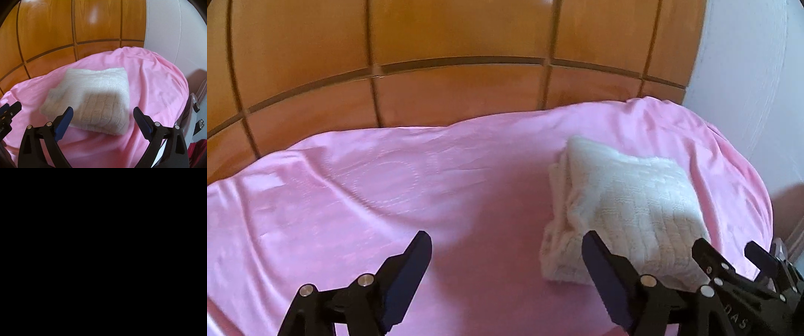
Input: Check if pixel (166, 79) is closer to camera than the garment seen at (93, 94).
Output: no
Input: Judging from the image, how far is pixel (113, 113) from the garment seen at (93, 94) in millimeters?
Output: around 65 millimetres
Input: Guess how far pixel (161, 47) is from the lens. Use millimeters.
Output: around 570 millimetres
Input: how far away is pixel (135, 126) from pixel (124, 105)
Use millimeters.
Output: around 72 millimetres
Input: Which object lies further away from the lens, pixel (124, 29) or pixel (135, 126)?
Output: pixel (124, 29)
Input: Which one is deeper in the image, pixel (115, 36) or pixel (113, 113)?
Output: pixel (115, 36)
